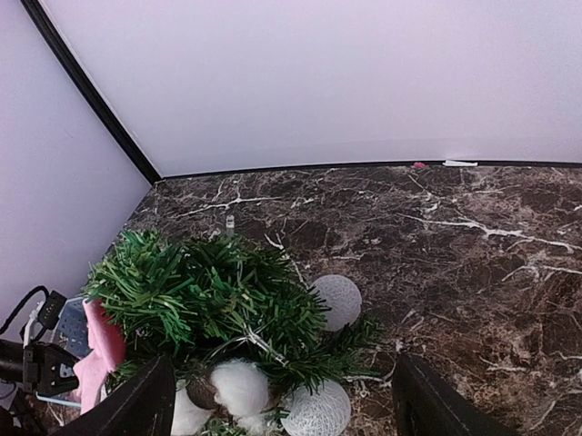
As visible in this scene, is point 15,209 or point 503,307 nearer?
point 503,307

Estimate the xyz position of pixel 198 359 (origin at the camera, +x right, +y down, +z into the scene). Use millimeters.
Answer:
(-43, 73, 146)

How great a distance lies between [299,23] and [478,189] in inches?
15.38

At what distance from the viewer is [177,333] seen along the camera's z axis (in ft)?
0.462

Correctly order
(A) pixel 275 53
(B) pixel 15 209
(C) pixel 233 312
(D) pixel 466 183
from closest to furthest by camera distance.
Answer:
(C) pixel 233 312
(D) pixel 466 183
(A) pixel 275 53
(B) pixel 15 209

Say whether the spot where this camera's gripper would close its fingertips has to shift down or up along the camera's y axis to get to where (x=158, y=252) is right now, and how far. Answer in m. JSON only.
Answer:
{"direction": "up", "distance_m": 0.034}

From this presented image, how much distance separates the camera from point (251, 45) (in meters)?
0.489

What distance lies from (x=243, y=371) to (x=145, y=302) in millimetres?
58

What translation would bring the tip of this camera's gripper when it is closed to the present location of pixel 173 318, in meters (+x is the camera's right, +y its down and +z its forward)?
(-0.052, -0.005, 0.042)

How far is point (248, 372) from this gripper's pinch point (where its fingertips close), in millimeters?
55

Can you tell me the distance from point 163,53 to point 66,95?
1.082 feet

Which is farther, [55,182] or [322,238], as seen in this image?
[55,182]

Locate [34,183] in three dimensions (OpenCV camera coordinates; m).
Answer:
(-0.596, -0.083, 0.580)

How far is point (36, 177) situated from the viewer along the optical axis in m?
0.586

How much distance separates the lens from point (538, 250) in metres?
0.324

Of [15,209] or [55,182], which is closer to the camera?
[15,209]

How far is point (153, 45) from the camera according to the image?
1.775 feet

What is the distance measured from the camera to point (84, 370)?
0.488 feet

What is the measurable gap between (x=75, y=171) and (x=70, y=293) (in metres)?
0.319

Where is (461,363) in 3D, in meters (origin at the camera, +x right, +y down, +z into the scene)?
(0.203, 0.164, 0.286)

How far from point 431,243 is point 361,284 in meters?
0.117

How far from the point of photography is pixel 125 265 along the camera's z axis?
0.141 metres

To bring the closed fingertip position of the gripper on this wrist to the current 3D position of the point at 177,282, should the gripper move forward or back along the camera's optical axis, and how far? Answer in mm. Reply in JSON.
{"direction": "forward", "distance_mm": 46}

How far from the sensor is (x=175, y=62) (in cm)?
56.2

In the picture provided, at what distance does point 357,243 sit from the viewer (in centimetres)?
45.7

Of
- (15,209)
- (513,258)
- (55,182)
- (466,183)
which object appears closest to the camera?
(513,258)

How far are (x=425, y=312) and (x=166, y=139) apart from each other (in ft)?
2.330
